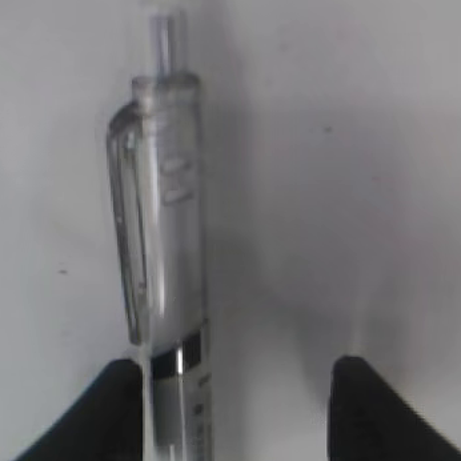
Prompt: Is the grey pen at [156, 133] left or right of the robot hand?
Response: Left.

